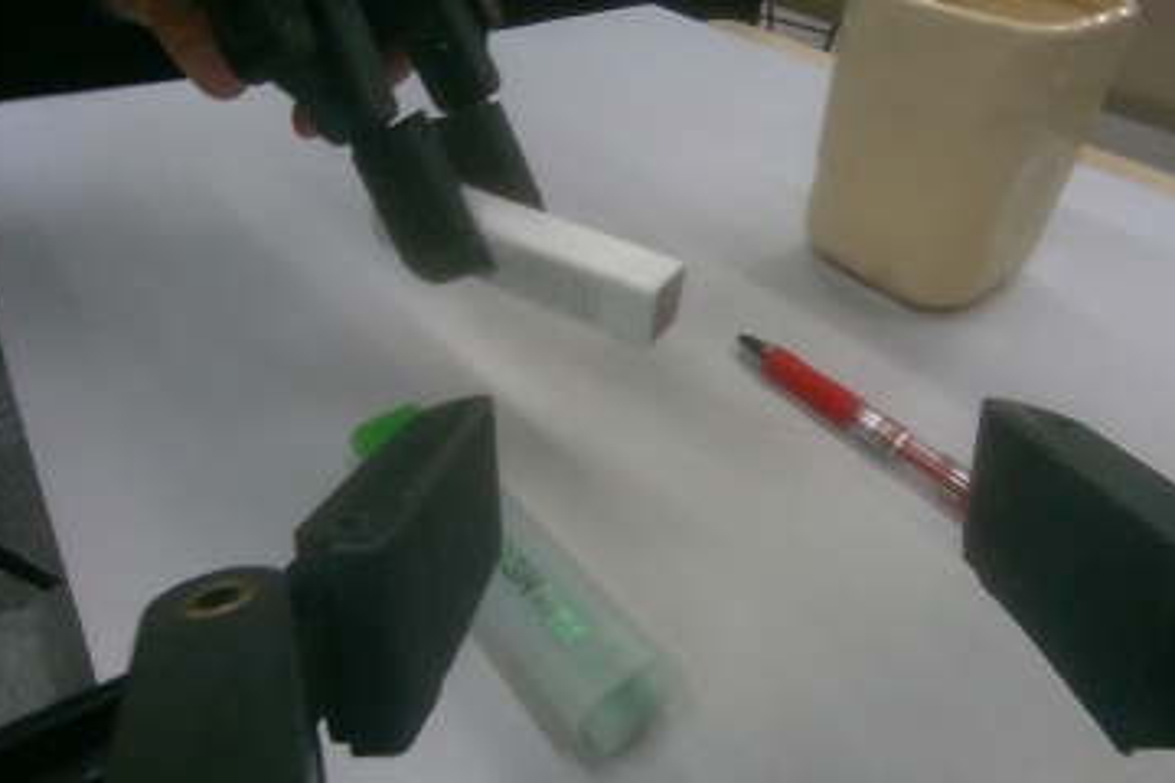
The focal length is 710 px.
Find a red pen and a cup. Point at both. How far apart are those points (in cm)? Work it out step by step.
Red pen: at (811, 386), depth ≈ 24.4 cm
Cup: at (971, 76), depth ≈ 23.0 cm
Gap in the image plane ≈ 11.3 cm
Depth gap = 24.4 - 23.0 = 1.4 cm
Distance = sqrt(gap in the image plane^2 + depth gap^2) = sqrt(11.3^2 + 1.4^2) = 11.4 cm
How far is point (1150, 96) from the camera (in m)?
1.430
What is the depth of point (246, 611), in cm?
6.0
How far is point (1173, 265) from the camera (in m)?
0.336
